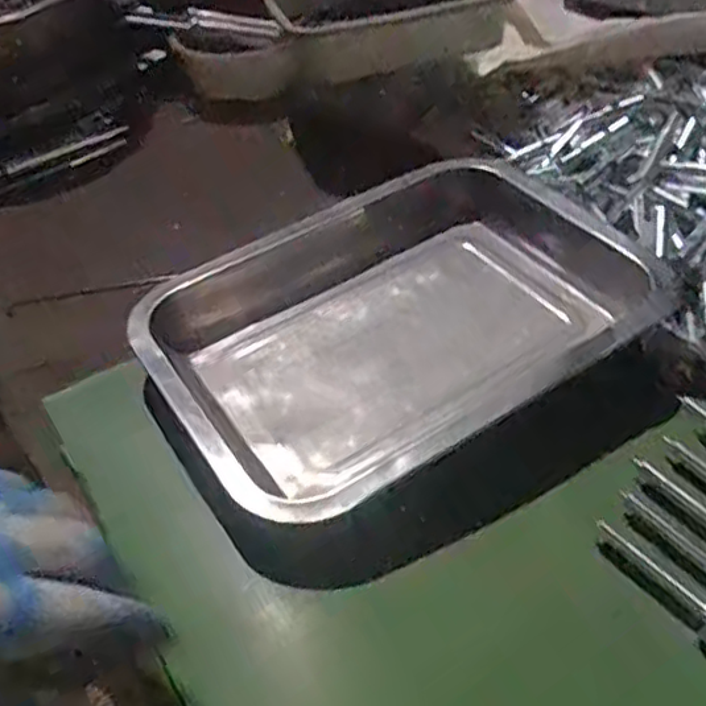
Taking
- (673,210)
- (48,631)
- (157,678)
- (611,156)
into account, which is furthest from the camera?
(611,156)

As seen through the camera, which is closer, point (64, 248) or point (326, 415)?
point (326, 415)

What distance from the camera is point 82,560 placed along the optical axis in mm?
276

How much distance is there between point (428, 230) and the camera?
1.607ft

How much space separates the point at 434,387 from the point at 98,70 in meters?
0.441

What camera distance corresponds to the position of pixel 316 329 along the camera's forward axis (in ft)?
1.488

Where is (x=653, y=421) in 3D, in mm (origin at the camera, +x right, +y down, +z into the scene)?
(153, 35, 392)

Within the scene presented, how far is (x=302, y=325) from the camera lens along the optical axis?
17.96 inches

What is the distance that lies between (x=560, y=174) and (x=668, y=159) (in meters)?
0.070

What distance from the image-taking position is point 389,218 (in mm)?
485

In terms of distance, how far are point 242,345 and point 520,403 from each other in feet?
0.556

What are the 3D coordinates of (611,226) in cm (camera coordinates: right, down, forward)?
(15.2, -7.4, 45.6)

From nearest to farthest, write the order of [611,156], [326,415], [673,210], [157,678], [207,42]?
[157,678]
[326,415]
[673,210]
[611,156]
[207,42]

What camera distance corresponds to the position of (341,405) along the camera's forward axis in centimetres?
41.4

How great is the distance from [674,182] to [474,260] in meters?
0.128

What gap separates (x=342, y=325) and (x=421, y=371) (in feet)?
0.190

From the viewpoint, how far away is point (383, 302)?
464 millimetres

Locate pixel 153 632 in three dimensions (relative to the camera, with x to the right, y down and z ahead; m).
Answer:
(-0.073, 0.102, 0.283)

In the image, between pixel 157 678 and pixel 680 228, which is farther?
pixel 680 228

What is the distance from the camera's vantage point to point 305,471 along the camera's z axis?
386 mm

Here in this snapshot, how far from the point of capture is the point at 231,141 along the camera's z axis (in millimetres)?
637

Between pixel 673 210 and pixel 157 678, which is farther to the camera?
pixel 673 210

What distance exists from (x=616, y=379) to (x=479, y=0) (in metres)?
0.304
